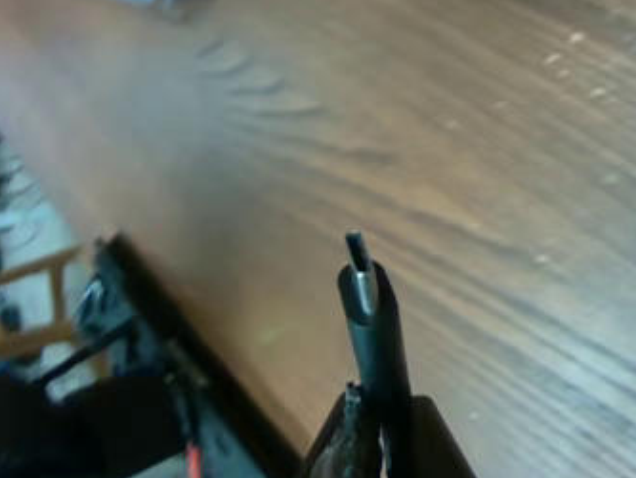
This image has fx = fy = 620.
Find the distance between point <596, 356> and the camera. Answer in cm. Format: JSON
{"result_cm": 21.5}
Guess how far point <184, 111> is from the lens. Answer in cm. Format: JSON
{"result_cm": 40.3}
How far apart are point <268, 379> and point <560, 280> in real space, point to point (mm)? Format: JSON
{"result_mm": 221}
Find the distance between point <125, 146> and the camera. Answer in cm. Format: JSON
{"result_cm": 48.2}
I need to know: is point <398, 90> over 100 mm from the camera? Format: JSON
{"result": true}
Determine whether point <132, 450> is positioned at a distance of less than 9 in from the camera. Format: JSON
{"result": false}
